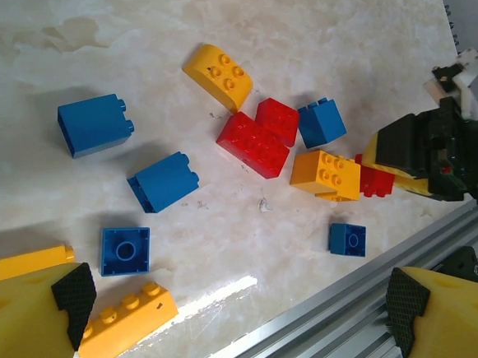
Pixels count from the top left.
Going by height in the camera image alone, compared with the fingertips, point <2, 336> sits lower.
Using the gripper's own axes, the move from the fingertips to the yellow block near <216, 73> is 21 millimeters to the left, 18 millimeters up and 221 millimeters forward.
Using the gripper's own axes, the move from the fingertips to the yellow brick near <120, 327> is 77 millimeters to the left, 113 millimeters down and 69 millimeters forward.
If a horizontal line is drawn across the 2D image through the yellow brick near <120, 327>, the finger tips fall above it.
